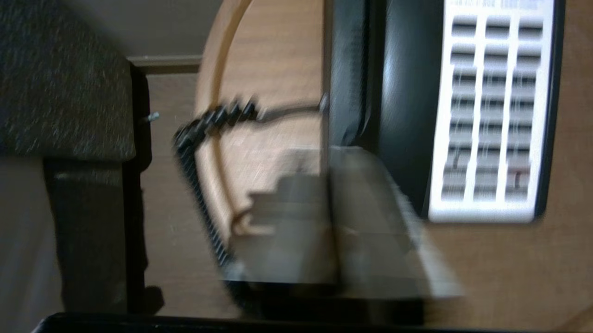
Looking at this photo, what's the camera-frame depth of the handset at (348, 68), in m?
The handset at (348, 68) sits about 0.201 m away.
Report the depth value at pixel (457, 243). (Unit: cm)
It's about 24.2 cm away.
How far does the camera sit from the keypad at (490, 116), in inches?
8.4 in from the camera.
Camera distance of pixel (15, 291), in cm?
38.1 cm, roughly.
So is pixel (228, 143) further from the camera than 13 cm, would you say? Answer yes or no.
yes
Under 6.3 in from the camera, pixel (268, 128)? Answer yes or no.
no
